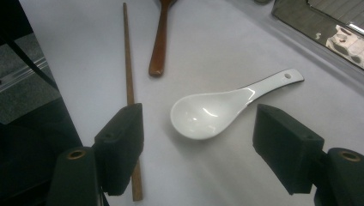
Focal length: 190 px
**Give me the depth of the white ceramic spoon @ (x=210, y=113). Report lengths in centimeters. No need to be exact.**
Maybe 16 cm.

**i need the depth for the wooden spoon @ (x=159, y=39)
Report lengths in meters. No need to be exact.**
Approximately 0.22 m.

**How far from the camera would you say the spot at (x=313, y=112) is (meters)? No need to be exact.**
Around 0.17 m.

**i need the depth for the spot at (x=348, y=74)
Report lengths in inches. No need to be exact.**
I'd say 7 in.

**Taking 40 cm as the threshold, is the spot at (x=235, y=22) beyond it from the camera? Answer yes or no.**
No.

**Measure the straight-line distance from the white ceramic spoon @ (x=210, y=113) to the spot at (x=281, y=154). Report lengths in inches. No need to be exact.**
It's about 3 in.

